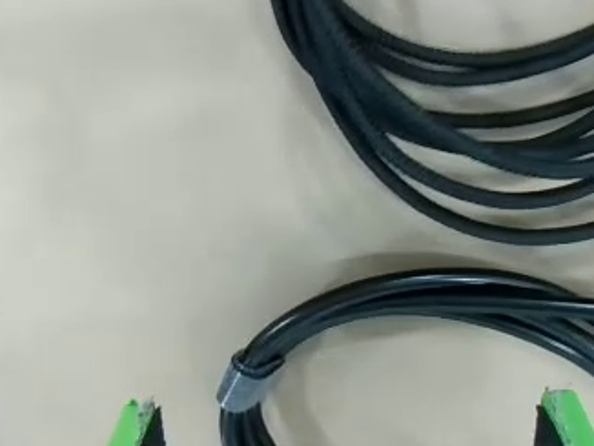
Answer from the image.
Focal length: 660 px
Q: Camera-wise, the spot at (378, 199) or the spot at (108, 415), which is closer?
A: spot at (378, 199)
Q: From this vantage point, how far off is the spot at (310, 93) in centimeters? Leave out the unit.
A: 18.1
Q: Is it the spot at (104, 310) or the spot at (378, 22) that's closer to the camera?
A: spot at (378, 22)
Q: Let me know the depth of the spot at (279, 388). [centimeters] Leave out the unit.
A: 20.2
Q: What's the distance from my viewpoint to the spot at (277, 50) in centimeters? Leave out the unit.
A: 18.0
